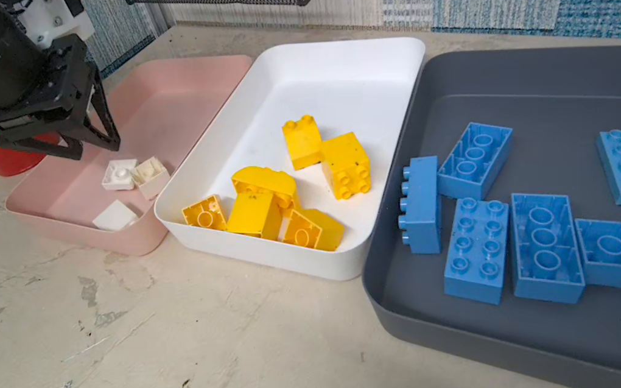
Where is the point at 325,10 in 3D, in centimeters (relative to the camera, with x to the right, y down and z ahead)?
(1.8, -25.1, 61.0)

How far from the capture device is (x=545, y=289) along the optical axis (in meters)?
0.255

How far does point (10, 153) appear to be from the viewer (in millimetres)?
474

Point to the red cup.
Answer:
(4, 152)

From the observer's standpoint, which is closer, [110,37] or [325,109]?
[325,109]

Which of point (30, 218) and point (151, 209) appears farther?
point (30, 218)

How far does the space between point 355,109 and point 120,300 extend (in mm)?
288

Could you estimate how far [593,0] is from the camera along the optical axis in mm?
464

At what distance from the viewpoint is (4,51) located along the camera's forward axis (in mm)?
260

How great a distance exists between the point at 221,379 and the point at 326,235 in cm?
11.8

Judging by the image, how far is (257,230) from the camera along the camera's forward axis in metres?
0.307

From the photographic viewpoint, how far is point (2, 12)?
0.863 feet

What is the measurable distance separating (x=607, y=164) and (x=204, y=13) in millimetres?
624

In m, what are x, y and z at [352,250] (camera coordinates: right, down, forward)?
(0.025, 0.034, 0.271)

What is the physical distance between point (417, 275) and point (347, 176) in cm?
8.9

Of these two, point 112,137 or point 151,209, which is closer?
point 151,209

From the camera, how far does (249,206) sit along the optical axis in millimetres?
325

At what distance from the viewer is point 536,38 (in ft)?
1.553
